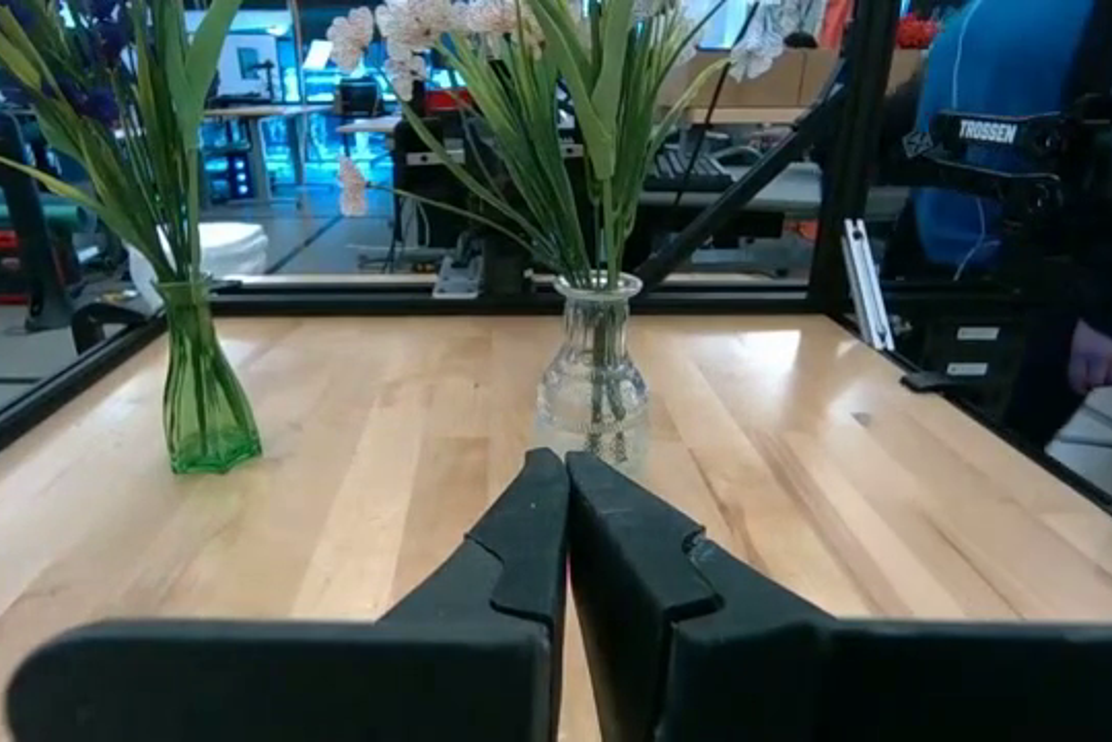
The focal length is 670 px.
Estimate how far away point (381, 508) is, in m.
0.406
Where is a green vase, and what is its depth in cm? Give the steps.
Position in the image: (209, 423)
Opposite edges: (181, 283), (219, 473)
Span in the image = sqrt((219 - 181)^2 + (473 - 283)^2) = 194 px
Real span: about 12.6 cm
Depth = focal length * real span / span in the image = 670 * 12.6 / 194 = 43.5 cm
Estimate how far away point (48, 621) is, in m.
0.319
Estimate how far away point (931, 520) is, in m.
0.391
